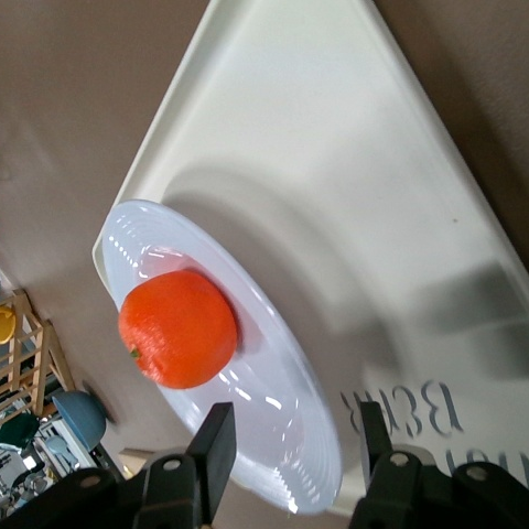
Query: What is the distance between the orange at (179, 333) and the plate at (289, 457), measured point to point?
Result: About 11.6 cm
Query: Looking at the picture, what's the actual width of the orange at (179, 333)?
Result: About 6.3 cm
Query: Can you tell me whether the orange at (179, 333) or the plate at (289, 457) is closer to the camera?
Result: The orange
